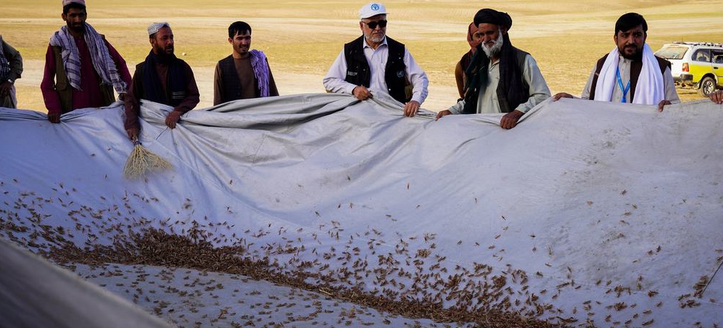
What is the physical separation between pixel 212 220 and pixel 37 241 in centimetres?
121

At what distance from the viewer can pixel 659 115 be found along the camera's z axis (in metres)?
4.49

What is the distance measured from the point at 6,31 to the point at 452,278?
88.3 ft

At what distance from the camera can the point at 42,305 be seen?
2218 millimetres

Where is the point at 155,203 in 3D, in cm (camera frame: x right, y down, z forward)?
(-154, 30, 552)

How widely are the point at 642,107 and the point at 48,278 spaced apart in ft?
12.0

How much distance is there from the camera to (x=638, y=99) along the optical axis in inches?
191

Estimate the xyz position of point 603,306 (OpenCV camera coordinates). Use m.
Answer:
(1.20, 0.71, 3.71)

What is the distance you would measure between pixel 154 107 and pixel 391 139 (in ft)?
6.75

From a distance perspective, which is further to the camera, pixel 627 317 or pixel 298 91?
pixel 298 91

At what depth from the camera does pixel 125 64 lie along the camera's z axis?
21.8 ft

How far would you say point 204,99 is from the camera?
1428cm

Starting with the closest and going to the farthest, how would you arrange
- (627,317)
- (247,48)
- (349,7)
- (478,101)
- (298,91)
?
(627,317) < (478,101) < (247,48) < (298,91) < (349,7)

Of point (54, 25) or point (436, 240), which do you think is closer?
point (436, 240)

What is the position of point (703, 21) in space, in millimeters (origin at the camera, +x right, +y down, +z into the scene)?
(15345, -6403, 33735)

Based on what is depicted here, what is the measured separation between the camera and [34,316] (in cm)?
228

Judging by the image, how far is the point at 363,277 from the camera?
14.8 ft

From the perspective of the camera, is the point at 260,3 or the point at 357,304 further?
the point at 260,3

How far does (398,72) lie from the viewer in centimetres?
592

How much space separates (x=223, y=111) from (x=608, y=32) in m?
26.3

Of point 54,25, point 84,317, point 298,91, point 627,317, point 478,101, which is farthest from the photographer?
point 54,25

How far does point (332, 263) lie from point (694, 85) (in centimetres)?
1459

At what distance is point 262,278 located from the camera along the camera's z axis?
182 inches
